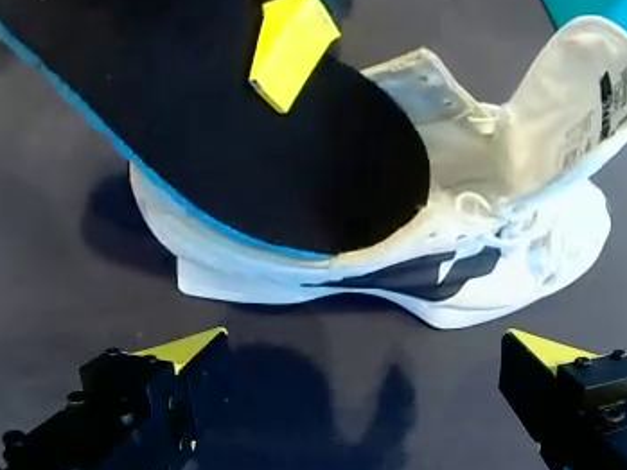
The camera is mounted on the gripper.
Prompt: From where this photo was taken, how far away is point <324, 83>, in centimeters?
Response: 12.9

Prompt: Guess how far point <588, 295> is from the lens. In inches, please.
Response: 9.3

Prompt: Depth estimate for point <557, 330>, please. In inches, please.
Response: 9.0

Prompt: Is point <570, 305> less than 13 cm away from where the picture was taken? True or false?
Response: false

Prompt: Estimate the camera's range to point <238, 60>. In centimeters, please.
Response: 10.7

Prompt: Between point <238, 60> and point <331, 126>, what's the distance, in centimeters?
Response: 4.3

